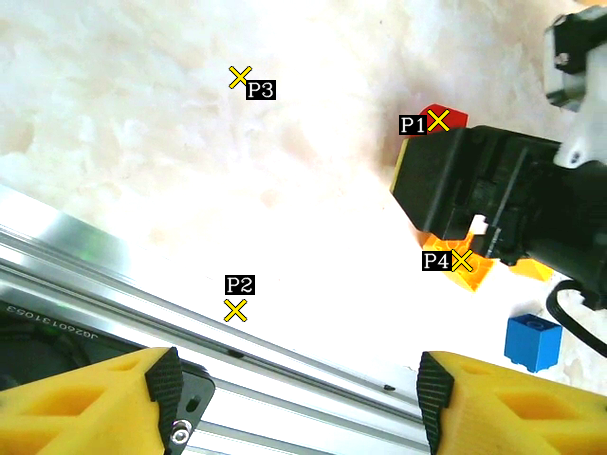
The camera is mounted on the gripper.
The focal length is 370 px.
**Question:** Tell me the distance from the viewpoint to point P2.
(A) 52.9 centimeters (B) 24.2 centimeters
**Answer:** B

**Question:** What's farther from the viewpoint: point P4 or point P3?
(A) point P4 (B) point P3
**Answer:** A

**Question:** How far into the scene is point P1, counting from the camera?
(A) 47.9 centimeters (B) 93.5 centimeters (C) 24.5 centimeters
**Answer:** C

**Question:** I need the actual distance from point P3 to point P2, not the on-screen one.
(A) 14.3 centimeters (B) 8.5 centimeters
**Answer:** A

